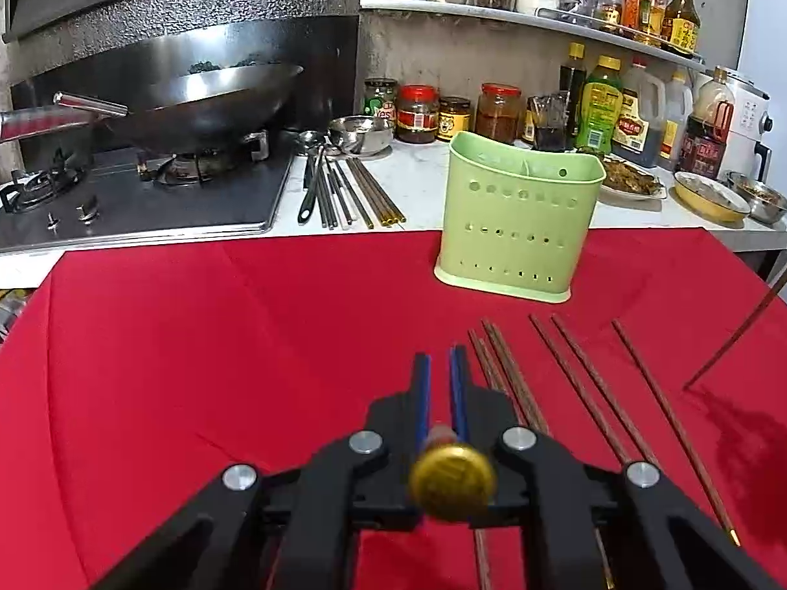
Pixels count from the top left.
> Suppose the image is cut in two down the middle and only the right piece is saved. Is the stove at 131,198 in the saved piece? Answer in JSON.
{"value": "no"}
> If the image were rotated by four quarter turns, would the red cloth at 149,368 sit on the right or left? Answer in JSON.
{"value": "left"}
